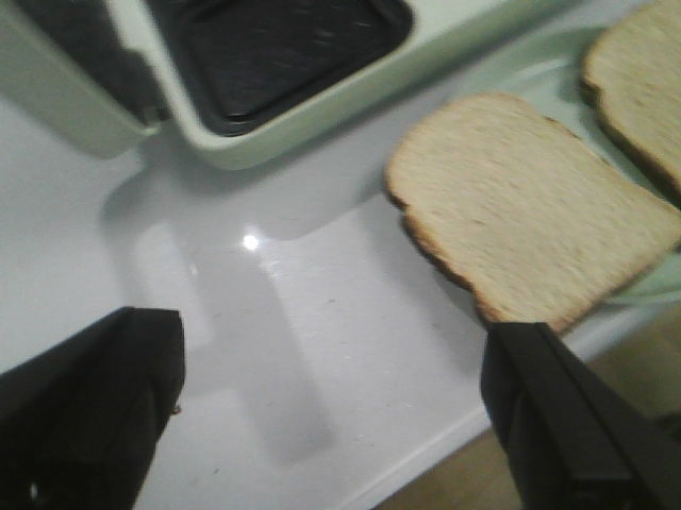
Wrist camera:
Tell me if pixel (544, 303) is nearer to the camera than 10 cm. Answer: nope
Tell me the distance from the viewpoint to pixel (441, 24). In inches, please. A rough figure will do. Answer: 12 in
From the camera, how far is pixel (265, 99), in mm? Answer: 301 mm
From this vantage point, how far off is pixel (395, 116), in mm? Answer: 347 mm
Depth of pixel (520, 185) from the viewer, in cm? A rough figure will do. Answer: 27 cm
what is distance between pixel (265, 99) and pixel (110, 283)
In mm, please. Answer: 154 mm
